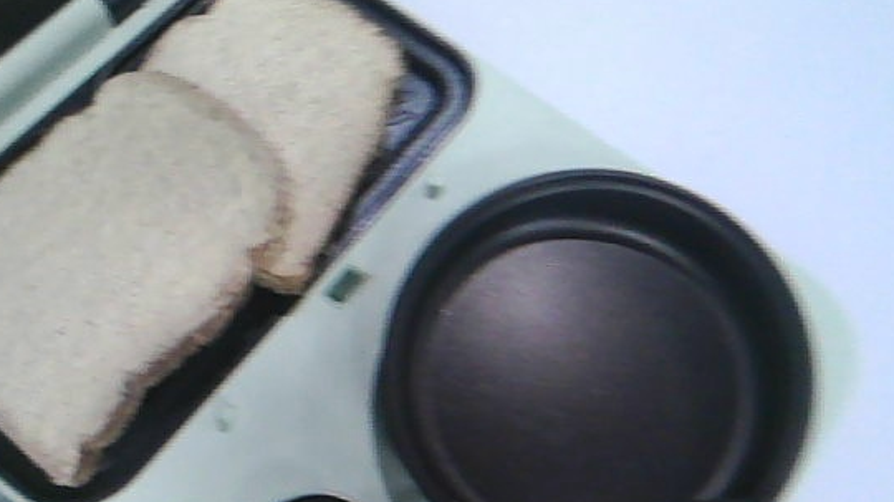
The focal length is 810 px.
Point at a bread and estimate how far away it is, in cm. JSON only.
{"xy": [101, 259], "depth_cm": 29.2}
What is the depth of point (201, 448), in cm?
29.7
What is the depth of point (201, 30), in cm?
34.8
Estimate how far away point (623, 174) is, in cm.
33.0
